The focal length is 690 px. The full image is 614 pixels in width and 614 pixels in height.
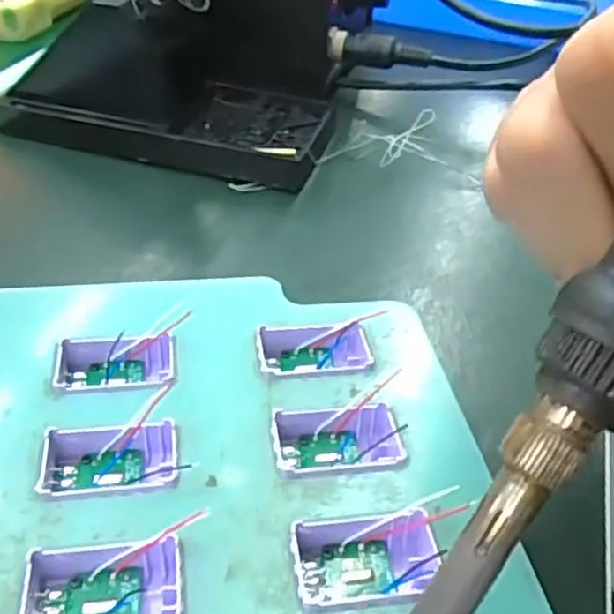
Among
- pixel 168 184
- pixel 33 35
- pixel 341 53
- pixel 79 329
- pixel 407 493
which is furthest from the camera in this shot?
pixel 33 35

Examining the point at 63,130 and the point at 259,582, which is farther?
the point at 63,130

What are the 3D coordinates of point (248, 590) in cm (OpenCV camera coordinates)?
(-1.2, 5.8, 14.3)

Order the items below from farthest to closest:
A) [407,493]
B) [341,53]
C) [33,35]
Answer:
[33,35], [341,53], [407,493]

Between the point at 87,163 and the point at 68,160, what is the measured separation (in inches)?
0.41

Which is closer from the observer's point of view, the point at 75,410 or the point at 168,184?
the point at 75,410

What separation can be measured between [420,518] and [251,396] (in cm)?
5.3

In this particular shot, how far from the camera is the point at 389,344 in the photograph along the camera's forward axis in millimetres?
202

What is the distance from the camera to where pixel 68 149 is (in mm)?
334

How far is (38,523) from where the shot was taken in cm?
15.0

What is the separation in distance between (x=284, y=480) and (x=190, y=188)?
189 millimetres

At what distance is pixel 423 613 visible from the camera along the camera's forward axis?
0.12 meters

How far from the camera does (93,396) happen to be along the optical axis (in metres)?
0.18

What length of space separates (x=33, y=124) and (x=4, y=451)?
0.22 metres

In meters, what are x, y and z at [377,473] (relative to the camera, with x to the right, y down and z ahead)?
(0.017, 0.040, 0.167)

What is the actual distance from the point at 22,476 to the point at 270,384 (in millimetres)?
65

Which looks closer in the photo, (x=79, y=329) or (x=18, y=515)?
(x=18, y=515)

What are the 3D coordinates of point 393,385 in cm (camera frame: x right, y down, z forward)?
(2.3, 2.1, 19.0)

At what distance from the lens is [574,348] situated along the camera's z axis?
109 millimetres

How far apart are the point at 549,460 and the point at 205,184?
0.24m

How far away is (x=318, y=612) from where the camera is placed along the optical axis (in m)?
0.14

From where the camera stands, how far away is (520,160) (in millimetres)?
126

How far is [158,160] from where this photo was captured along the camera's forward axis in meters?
0.33
